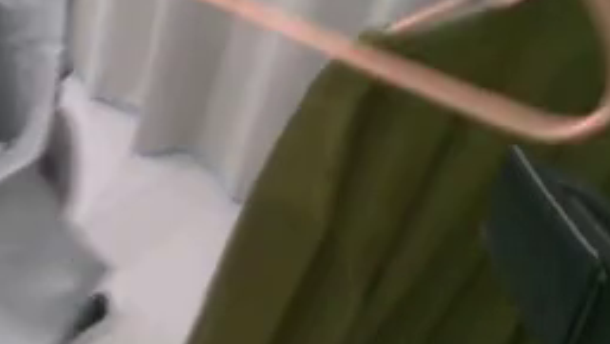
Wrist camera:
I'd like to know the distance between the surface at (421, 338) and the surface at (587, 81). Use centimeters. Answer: 25.3 cm
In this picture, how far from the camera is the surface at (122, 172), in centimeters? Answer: 163.8 cm
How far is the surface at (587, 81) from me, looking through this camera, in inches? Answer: 20.8 in
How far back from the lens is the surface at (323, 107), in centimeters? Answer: 47.8 cm
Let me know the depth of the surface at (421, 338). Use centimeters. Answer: 66.9 cm
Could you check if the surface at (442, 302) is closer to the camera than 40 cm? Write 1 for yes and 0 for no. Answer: 0
